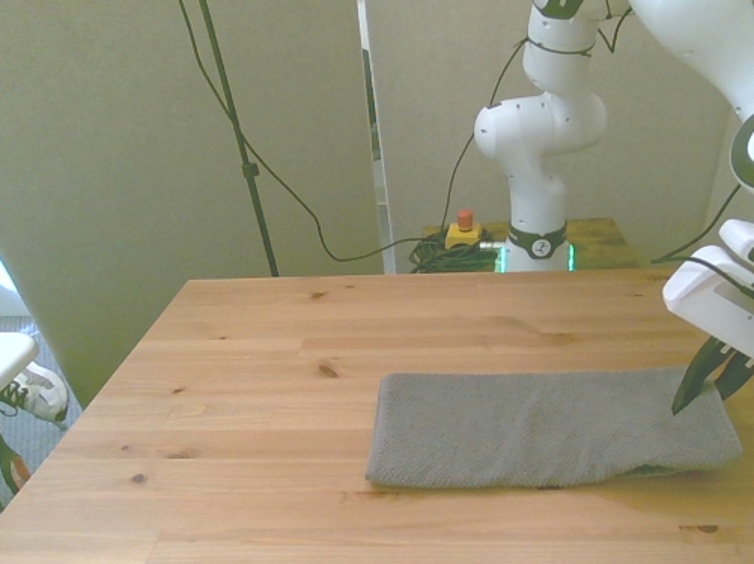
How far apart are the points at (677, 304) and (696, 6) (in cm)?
32.2
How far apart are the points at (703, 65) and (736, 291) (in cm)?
28.8
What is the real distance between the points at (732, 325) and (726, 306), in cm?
2.3
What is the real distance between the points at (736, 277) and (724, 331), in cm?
5.8
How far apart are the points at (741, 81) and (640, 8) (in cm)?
14.4
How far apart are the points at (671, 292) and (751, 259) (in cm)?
7.6
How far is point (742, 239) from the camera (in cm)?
53.1
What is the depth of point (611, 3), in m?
0.78
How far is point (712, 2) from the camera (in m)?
0.62
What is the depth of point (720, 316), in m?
0.57
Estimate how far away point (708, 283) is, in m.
0.56
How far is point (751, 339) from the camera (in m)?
0.58
